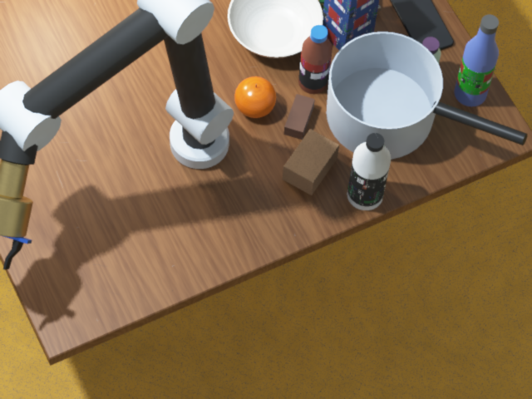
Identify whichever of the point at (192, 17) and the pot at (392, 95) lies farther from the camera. pot at (392, 95)
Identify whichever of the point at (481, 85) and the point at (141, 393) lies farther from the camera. point at (141, 393)
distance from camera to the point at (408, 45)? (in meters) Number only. 3.03
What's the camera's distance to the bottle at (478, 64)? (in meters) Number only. 2.97
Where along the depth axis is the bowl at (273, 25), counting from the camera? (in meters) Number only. 3.15
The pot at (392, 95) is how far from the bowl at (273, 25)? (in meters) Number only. 0.26
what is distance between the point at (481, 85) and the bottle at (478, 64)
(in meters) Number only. 0.07
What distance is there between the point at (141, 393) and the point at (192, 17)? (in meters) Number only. 1.24
